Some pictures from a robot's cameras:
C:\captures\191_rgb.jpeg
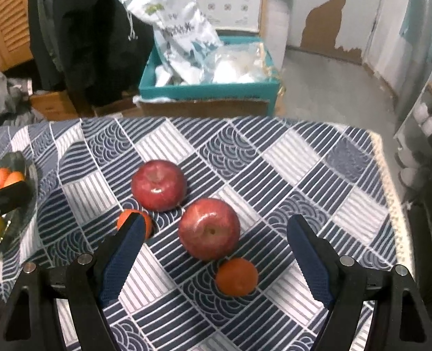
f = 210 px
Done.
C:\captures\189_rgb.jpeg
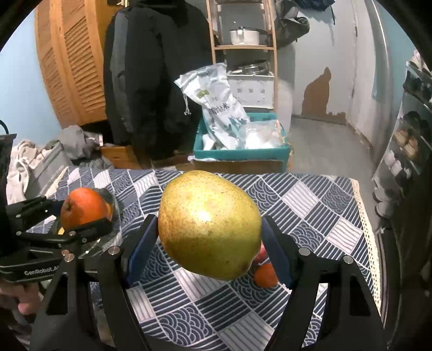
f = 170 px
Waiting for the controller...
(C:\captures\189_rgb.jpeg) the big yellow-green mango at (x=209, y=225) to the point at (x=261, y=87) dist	75 cm
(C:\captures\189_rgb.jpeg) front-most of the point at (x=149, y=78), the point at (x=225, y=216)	the point at (x=225, y=216)
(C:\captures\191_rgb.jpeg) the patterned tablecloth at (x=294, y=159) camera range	33 cm
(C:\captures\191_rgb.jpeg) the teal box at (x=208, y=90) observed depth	47 cm
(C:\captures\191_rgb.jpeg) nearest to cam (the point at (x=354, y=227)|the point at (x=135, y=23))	the point at (x=354, y=227)
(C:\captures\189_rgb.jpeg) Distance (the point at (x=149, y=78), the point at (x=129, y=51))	16 cm
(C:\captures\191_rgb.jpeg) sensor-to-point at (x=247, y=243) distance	27 cm
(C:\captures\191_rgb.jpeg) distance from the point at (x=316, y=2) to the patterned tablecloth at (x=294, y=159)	145 cm
